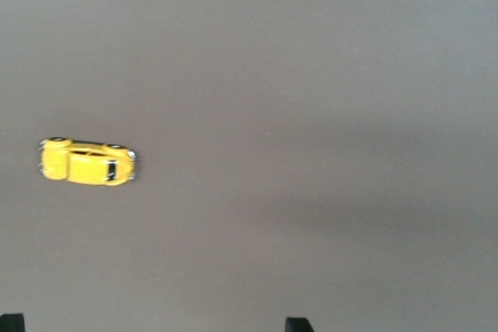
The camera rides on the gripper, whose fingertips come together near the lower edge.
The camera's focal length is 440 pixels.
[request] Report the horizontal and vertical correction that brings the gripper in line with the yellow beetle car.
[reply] 9.7 cm to the left, then 2.3 cm up.
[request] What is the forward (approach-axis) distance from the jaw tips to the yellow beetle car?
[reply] 34.2 cm.
